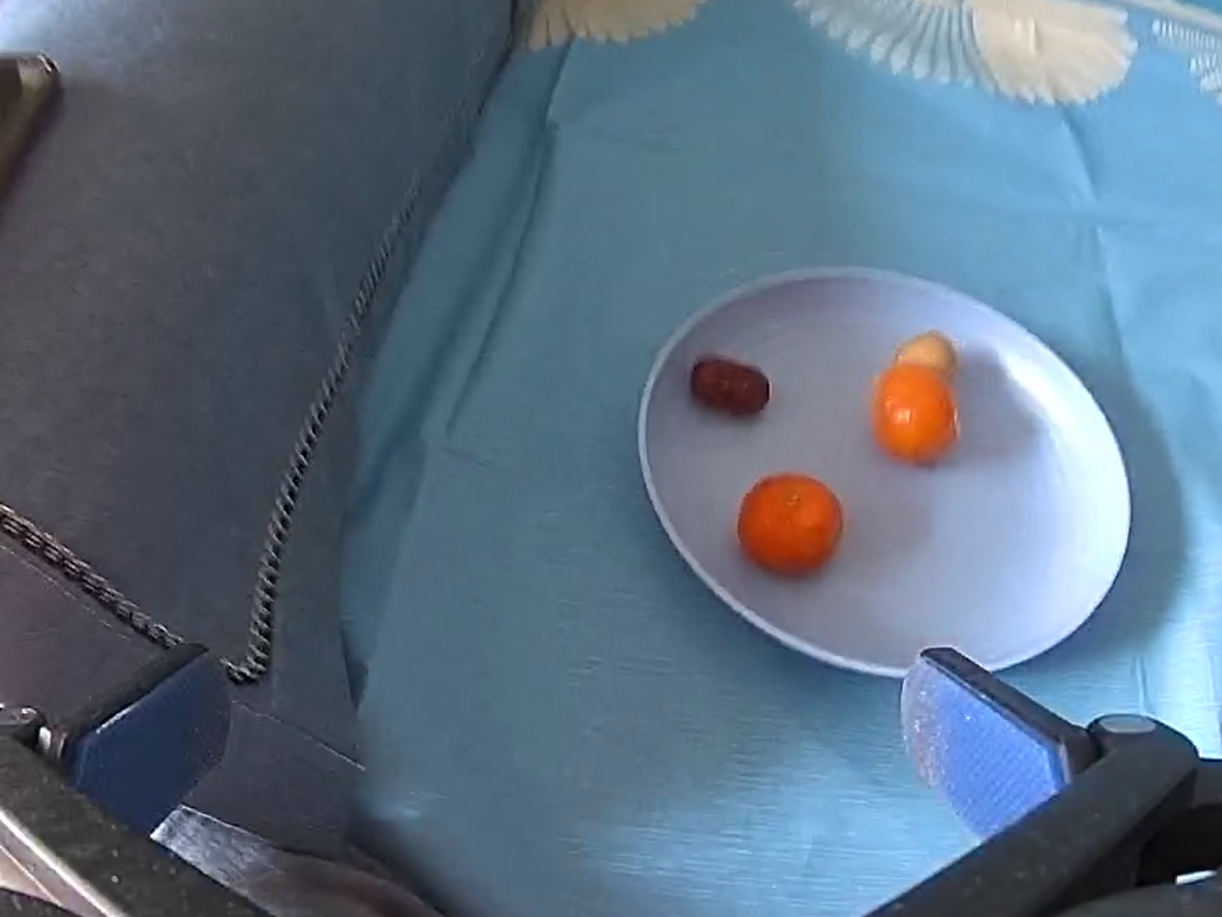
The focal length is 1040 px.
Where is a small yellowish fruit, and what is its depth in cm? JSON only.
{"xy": [928, 353], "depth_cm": 42.2}
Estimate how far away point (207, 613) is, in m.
0.278
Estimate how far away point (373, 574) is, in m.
0.358
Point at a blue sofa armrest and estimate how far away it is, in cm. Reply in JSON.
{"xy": [214, 144], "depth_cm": 32.4}
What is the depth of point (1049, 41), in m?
0.633
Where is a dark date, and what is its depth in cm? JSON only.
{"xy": [730, 384], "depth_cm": 41.1}
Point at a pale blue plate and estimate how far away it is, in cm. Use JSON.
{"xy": [1023, 591], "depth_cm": 36.2}
